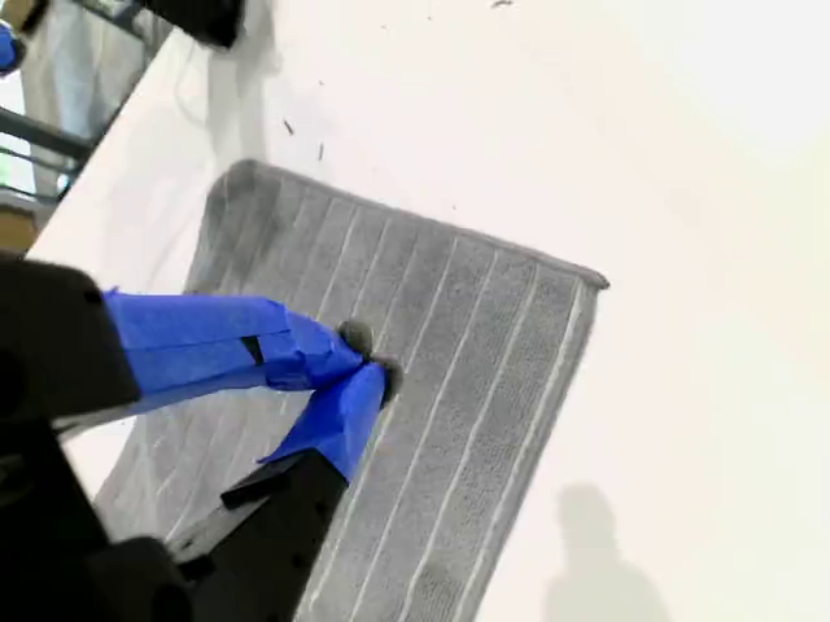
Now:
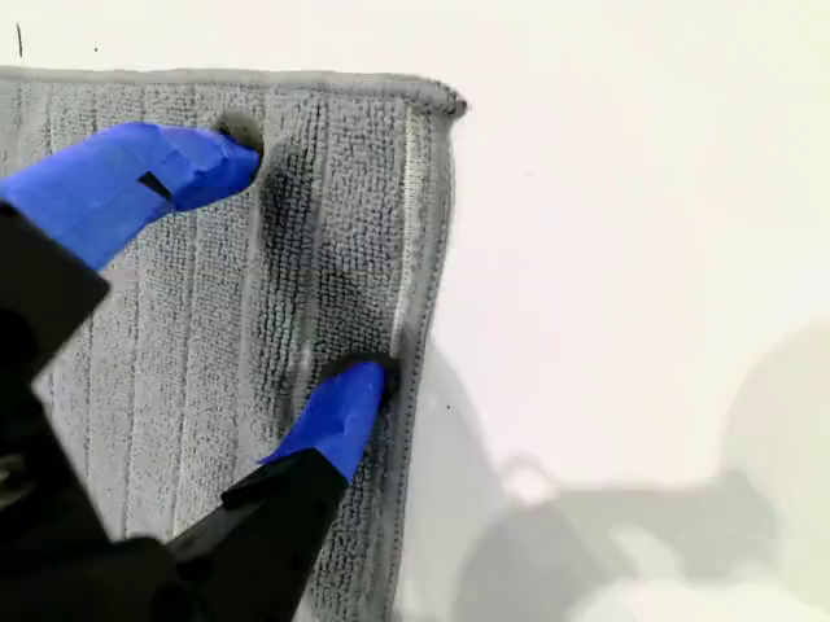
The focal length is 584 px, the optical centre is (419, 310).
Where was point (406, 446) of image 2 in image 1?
[546, 436]
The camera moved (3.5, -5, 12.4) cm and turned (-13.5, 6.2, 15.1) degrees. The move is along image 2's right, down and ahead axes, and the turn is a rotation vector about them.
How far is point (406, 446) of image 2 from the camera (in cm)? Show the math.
In image 1: (546, 436)
Lens distortion: small
Without the rotation = (546, 436) rotated by (13.5, -6.2, -15.1) degrees = (490, 269)
Parallax in y = 269 - 446 = -177 px
Pixels from centre = 269 - 310 = -41 px
Depth = (focal length · move down - pixels from centre · move ahead) / parallax = (584 · (-5) - (-41) · 12.4) / (-177) = (-2920 - (-508.4)) / (-177) = -2411.6 / (-177) = 13.6 cm
